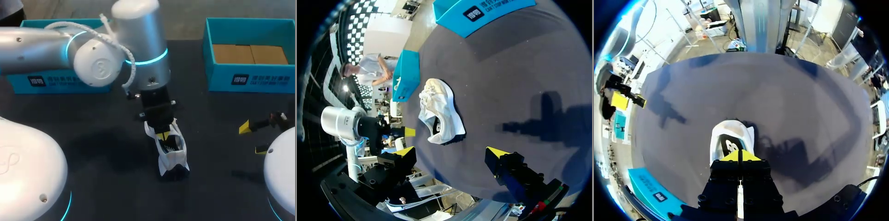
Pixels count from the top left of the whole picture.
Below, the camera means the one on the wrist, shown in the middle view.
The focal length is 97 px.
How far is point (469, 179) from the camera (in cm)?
32.1
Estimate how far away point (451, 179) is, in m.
0.406
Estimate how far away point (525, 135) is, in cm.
18.3
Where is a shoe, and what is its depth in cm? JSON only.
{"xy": [439, 115], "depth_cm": 30.6}
